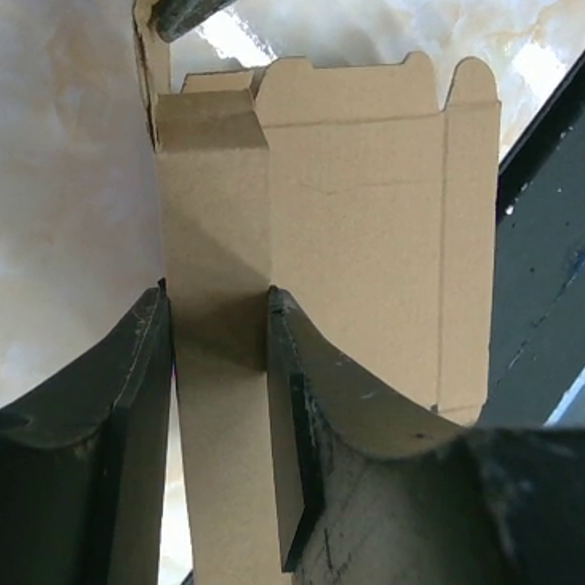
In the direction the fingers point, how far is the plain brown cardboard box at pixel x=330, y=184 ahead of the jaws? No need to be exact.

~8 centimeters.

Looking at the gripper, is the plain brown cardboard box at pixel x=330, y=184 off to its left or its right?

Right.

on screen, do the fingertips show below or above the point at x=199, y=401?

Above.

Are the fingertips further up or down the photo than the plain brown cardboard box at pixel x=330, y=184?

Down.

